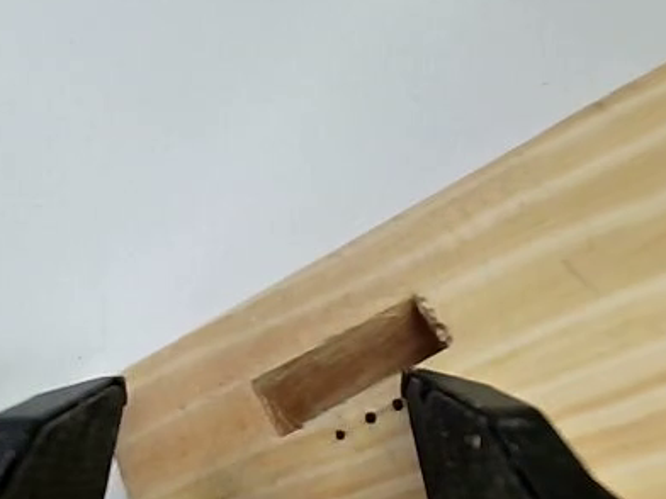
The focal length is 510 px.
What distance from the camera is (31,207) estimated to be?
6.97 inches

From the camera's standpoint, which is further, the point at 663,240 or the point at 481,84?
the point at 481,84

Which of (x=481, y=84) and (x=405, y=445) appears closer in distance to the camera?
(x=405, y=445)

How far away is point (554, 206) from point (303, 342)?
61mm

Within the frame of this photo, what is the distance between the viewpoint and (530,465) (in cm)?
6.2

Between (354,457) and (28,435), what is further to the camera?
(354,457)

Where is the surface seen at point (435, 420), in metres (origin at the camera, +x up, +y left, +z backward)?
(-0.029, -0.018, -0.087)

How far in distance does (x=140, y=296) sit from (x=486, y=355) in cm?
9.8

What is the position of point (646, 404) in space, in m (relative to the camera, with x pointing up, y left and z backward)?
(-0.028, -0.055, -0.094)

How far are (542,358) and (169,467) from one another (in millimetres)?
81

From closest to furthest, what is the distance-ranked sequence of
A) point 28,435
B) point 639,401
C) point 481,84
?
1. point 28,435
2. point 639,401
3. point 481,84

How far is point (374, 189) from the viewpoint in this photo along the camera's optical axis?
0.151 m

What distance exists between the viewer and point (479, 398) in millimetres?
79

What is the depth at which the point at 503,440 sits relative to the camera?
0.216 ft

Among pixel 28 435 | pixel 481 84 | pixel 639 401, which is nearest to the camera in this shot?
pixel 28 435

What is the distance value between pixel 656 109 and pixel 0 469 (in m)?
0.137

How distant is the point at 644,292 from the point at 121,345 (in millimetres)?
126

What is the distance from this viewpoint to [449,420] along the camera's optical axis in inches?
3.20

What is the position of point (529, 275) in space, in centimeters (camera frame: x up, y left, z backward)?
(-0.6, -4.0, -11.1)

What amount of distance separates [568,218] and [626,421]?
0.043m

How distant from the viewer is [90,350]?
141 mm

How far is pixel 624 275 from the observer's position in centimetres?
10.6

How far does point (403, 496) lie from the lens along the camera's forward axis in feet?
0.309
